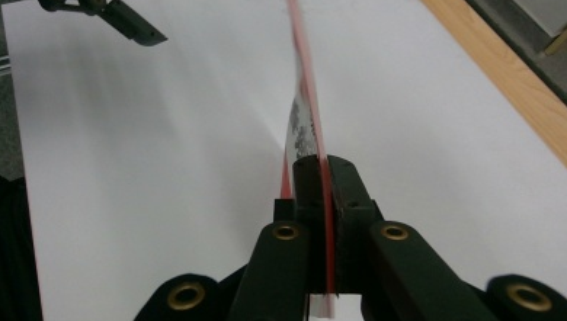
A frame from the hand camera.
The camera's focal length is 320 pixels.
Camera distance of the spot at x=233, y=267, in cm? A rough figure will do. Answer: Its depth is about 27 centimetres.
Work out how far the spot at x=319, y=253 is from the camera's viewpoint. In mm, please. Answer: Roughly 80 millimetres.
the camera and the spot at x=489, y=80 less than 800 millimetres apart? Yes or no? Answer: Yes
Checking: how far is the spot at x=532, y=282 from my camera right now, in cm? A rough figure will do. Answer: 6 centimetres.
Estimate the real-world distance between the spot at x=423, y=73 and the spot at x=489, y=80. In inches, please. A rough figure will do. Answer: Around 3 inches.
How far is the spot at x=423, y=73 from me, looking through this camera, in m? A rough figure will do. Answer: The camera is 0.37 metres from the spot at x=423, y=73.
